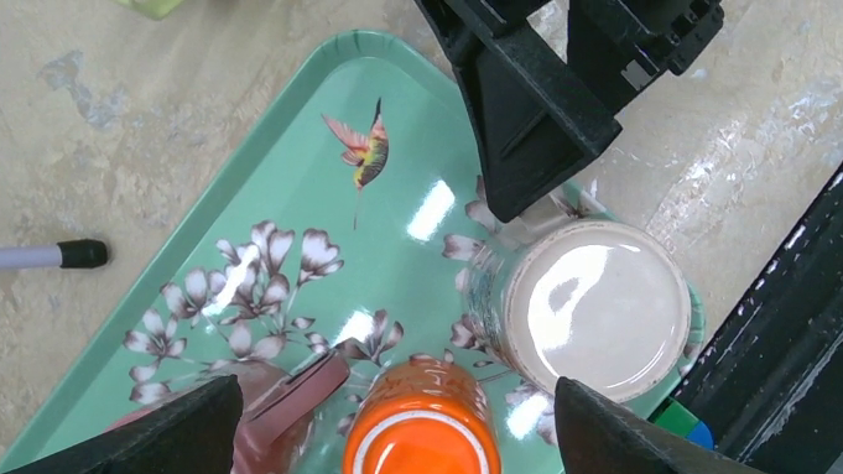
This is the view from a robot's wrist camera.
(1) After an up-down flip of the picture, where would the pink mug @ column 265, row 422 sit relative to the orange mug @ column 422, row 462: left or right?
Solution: left
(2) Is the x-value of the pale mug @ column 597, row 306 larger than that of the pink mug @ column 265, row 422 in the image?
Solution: yes
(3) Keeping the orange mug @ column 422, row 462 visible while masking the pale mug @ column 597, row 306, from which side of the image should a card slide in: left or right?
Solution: right
